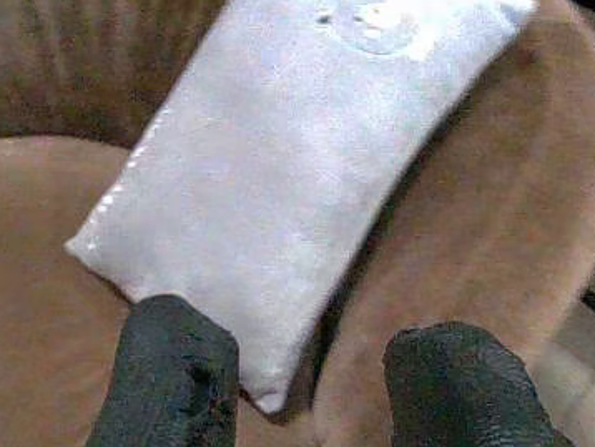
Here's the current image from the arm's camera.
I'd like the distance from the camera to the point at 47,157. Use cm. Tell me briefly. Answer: Measured from the camera, the point at 47,157 is 84.3 centimeters away.
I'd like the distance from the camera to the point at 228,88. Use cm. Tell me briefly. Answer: Measured from the camera, the point at 228,88 is 60.9 centimeters away.
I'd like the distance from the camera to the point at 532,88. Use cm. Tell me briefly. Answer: Measured from the camera, the point at 532,88 is 60.0 centimeters away.
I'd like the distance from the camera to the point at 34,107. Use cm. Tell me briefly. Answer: Measured from the camera, the point at 34,107 is 86.6 centimeters away.
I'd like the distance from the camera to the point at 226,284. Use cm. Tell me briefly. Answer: Measured from the camera, the point at 226,284 is 58.3 centimeters away.
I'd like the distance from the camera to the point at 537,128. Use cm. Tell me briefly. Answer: Measured from the camera, the point at 537,128 is 57.2 centimeters away.
